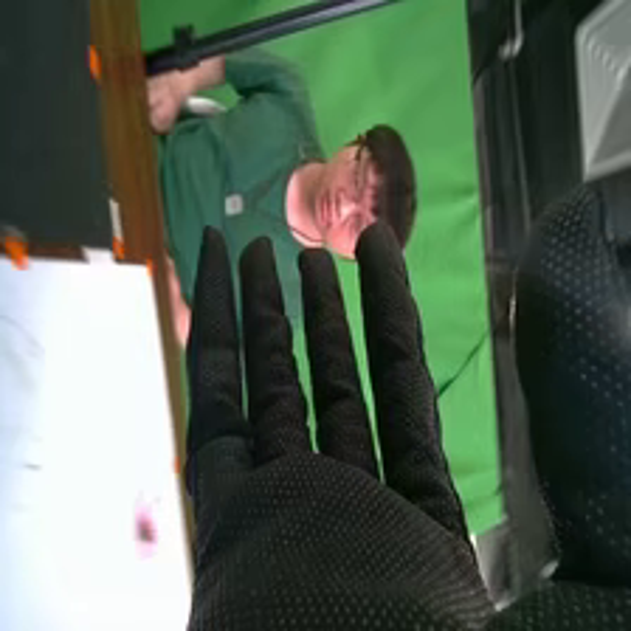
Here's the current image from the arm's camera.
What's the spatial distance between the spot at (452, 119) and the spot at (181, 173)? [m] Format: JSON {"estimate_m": 1.183}
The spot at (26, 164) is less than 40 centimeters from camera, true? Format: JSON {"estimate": true}
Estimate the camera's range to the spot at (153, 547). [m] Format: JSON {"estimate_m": 0.358}
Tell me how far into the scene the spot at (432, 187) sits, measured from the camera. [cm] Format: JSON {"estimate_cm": 145.4}
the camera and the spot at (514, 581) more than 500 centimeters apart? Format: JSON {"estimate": false}
